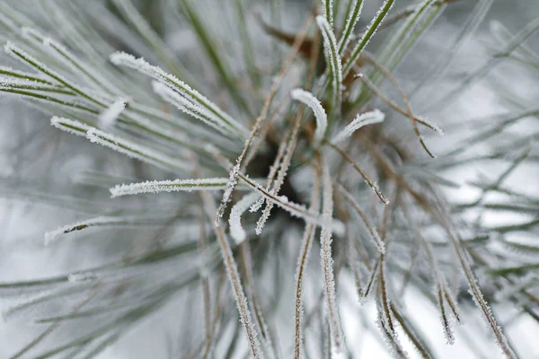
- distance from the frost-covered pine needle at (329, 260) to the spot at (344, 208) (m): 0.063
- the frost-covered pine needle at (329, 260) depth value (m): 0.190
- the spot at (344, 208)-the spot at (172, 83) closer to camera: spot at (172, 83)
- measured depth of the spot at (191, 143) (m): 0.247
